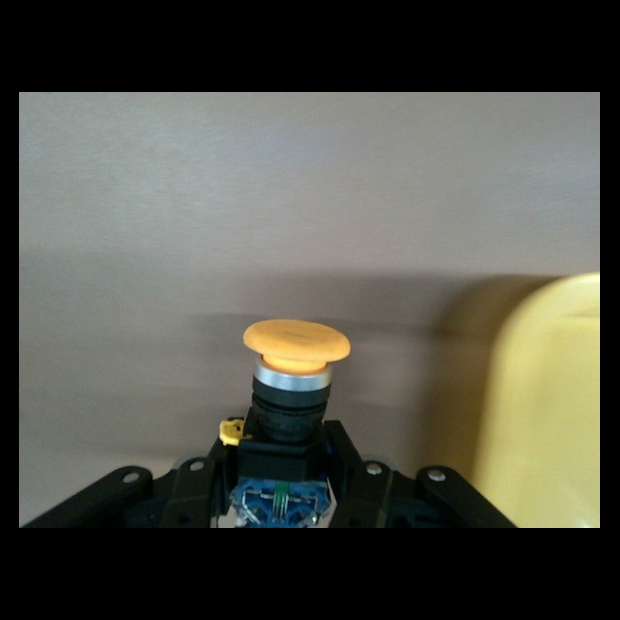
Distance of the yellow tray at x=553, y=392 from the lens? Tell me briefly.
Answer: It's 0.178 metres away.
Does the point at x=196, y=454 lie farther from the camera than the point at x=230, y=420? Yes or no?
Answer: Yes.
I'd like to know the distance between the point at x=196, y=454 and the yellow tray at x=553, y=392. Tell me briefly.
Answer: roughly 0.189 metres
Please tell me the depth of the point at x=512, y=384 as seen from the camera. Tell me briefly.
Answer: About 0.177 metres from the camera.
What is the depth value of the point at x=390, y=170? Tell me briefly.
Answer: 0.159 metres, roughly.
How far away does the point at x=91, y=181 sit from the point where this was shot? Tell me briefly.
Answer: 0.162 metres.
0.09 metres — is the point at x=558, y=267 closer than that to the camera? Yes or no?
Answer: No.
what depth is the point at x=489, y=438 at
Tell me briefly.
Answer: The point at x=489, y=438 sits about 0.179 metres away.
